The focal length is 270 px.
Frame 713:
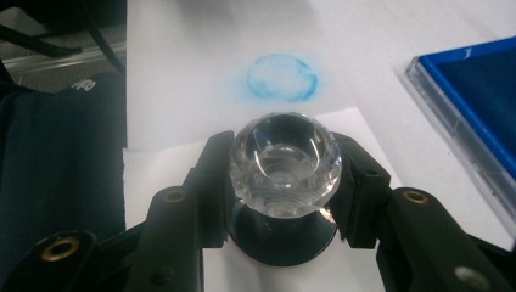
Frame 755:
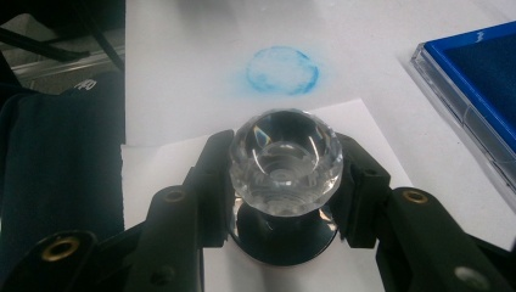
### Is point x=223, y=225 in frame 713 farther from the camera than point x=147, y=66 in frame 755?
nope

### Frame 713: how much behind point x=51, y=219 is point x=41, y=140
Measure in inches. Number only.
1.1

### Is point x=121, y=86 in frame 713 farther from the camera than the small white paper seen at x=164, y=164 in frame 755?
yep

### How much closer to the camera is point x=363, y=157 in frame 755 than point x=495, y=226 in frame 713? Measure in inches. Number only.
1.9

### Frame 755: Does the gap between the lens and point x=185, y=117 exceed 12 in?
nope

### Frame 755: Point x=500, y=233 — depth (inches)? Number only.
4.8

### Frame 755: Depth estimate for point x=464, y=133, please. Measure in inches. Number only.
5.9

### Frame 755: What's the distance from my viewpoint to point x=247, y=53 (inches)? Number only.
7.4

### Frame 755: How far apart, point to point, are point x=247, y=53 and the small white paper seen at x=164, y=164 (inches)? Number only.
3.9

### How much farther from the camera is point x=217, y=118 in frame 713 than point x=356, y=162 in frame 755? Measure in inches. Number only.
3.4

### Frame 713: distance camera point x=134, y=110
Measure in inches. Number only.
6.7

